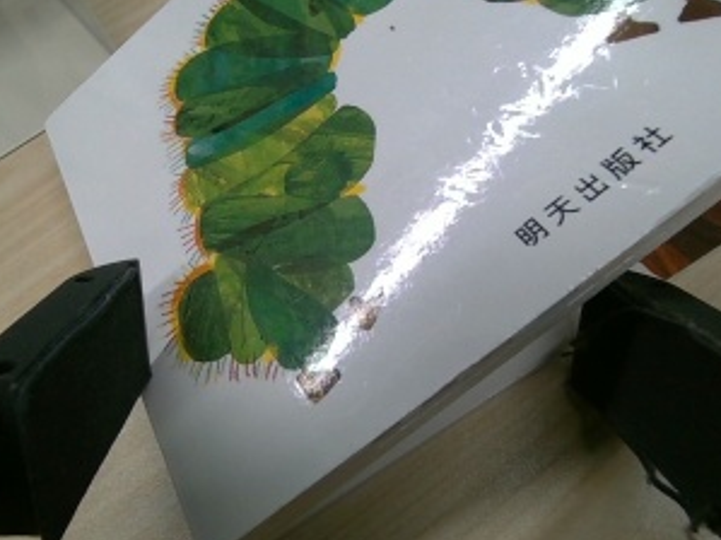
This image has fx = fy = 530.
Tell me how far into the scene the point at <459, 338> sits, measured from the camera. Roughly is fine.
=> 8 cm.
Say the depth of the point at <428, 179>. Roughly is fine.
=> 8 cm.
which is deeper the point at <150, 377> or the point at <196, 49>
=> The point at <196, 49>.
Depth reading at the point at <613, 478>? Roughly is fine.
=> 10 cm.
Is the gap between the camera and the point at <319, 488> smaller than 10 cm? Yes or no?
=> Yes.
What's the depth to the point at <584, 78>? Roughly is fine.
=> 8 cm.
